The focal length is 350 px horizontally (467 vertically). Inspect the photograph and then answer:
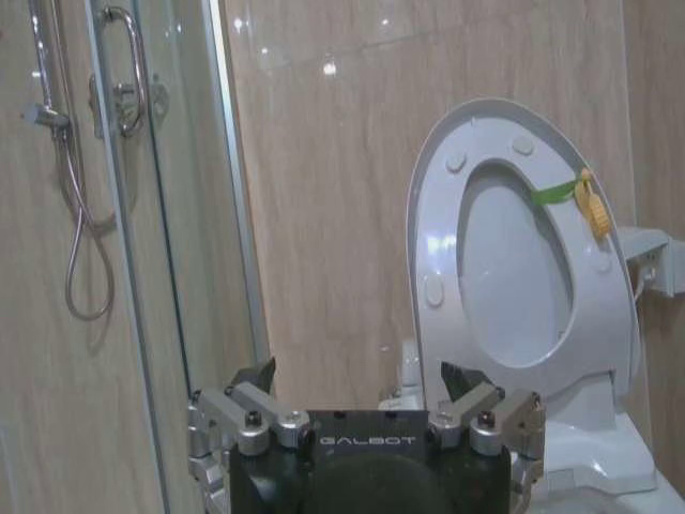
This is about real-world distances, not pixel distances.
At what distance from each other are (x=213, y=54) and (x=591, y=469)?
1148 millimetres

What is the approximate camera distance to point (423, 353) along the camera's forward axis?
648 mm

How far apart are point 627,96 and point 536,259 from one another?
568 millimetres

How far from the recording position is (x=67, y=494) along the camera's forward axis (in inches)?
43.14

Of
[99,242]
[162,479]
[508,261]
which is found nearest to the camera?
[162,479]

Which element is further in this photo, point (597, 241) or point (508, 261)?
point (508, 261)

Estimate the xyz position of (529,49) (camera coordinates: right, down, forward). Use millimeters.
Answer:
(517, -437, 945)

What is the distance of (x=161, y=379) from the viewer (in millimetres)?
655

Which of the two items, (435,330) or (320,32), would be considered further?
(320,32)

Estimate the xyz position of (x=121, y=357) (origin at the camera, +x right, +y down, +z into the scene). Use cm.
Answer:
(-68.4, 22.4, 107.1)

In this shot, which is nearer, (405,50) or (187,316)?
(187,316)

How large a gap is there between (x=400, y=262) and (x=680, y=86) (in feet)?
2.372

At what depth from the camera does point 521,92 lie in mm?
954

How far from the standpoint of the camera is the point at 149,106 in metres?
0.639

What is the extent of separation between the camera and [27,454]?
110.5 cm

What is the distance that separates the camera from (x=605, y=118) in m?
0.946

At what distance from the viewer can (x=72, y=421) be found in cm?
109.0

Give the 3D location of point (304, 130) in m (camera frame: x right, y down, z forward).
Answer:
(-0.110, -0.284, 1.004)

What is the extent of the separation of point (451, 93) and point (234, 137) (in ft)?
2.032

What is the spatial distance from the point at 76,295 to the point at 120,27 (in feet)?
2.480

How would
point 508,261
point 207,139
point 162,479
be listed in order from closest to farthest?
point 162,479
point 508,261
point 207,139

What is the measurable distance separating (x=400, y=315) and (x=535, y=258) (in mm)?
407

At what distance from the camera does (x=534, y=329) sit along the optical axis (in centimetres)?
69.0
